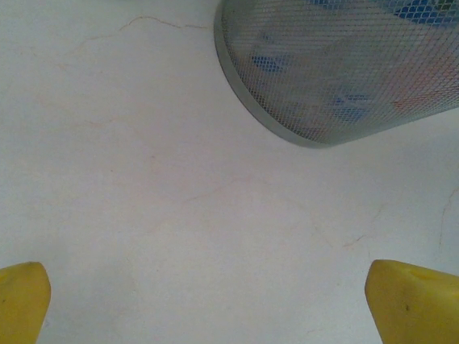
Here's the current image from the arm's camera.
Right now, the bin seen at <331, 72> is 189 mm from the gripper tips.
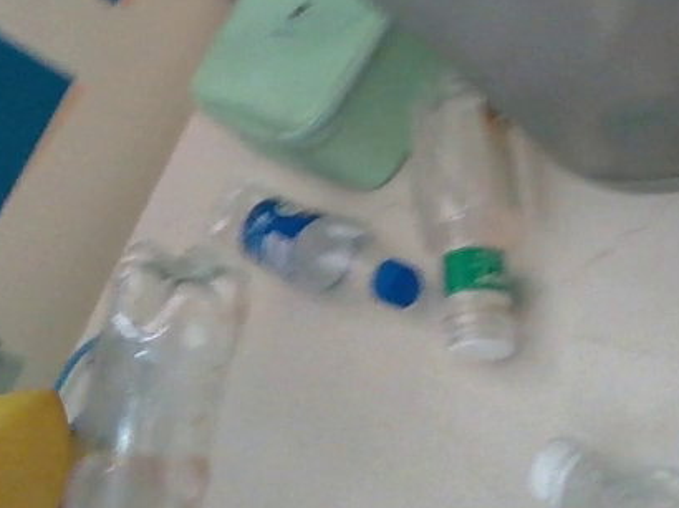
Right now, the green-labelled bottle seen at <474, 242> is 298 mm from the gripper tips.
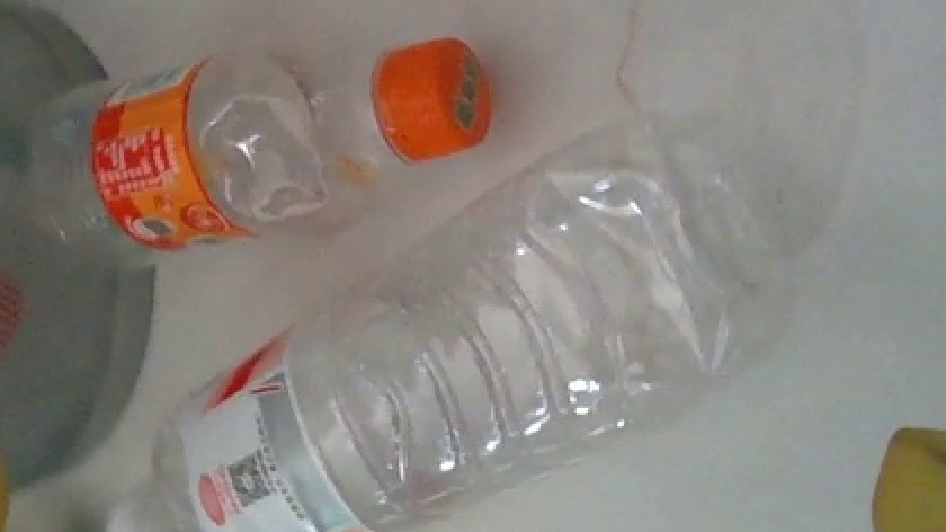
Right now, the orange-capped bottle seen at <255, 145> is 152 mm from the gripper tips.
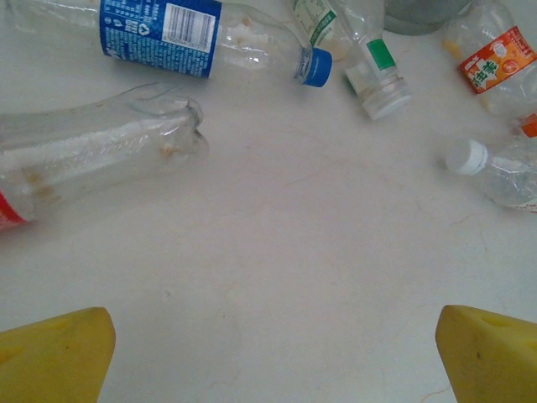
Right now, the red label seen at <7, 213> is 154 mm from the gripper tips.
